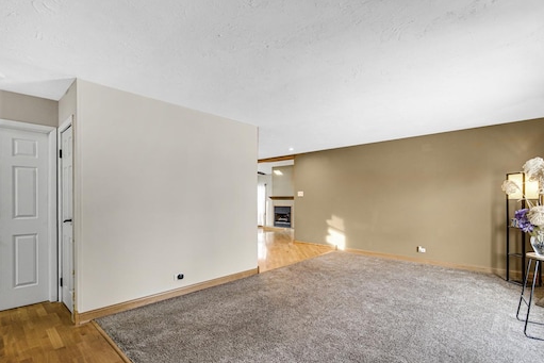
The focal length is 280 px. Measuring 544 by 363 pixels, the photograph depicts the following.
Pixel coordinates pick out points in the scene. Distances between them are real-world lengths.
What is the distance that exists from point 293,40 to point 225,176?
228cm

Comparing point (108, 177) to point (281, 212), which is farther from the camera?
point (281, 212)

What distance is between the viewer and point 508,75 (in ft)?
8.72

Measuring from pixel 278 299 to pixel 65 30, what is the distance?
3125mm

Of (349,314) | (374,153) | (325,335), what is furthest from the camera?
(374,153)

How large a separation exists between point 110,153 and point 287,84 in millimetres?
1965

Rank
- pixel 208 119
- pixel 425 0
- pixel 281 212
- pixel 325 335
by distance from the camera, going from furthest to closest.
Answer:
1. pixel 281 212
2. pixel 208 119
3. pixel 325 335
4. pixel 425 0

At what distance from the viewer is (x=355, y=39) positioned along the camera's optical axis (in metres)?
2.09

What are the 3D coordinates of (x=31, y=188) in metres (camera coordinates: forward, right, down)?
(3.14, -2.71, 0.10)

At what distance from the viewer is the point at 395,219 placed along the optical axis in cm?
544

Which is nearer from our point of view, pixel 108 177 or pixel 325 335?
pixel 325 335

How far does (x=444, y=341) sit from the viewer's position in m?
2.28

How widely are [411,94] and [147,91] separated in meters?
2.86

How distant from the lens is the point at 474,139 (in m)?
4.64

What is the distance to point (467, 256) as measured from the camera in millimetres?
4600

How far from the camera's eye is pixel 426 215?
16.6ft

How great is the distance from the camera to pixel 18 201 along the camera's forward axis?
305 centimetres

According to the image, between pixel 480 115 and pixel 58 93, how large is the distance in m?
5.28

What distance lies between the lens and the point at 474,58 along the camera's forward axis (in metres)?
2.34

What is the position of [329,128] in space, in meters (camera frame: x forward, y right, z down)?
(4.64, 0.95, -0.86)

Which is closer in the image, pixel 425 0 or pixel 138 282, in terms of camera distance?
pixel 425 0

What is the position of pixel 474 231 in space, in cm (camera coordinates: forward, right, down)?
(456, 335, 84)

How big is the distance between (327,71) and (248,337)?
248cm
